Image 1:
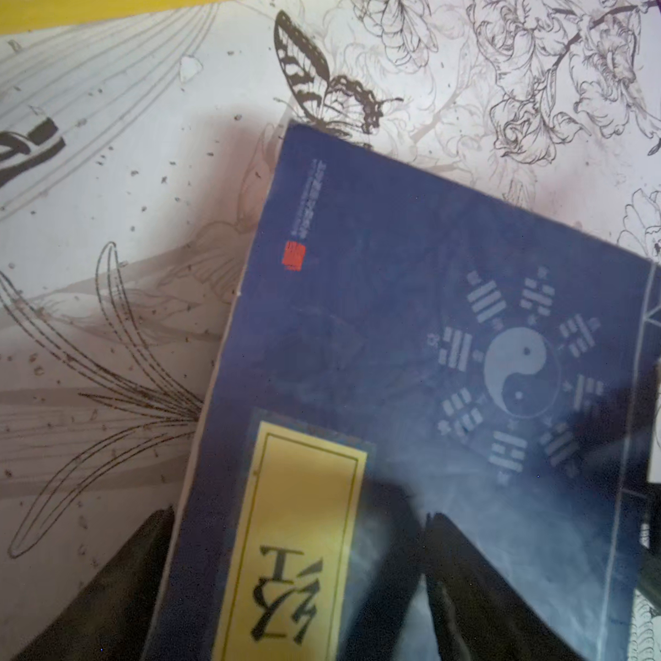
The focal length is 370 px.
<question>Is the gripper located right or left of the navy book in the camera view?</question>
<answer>Left</answer>
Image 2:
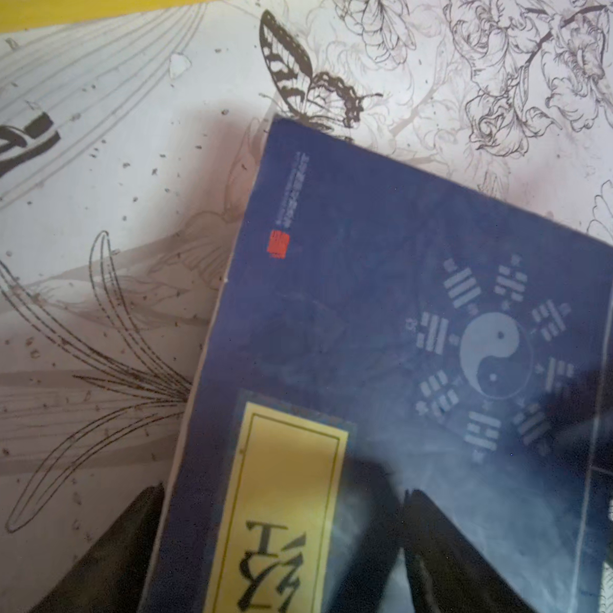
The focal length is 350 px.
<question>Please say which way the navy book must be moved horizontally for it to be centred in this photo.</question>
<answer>Left</answer>
